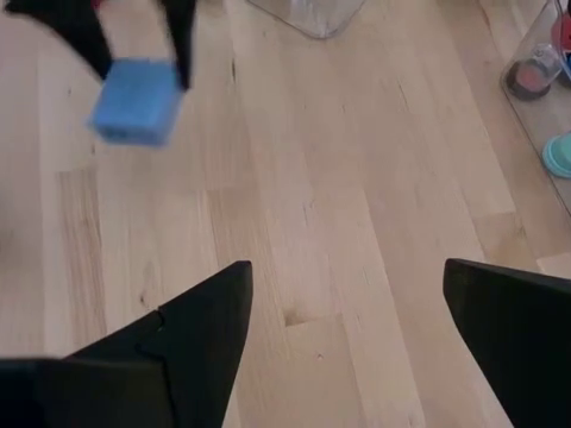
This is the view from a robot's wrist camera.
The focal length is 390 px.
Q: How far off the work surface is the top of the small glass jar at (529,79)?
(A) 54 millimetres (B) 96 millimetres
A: A
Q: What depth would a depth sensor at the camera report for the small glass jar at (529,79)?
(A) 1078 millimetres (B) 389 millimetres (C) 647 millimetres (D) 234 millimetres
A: B
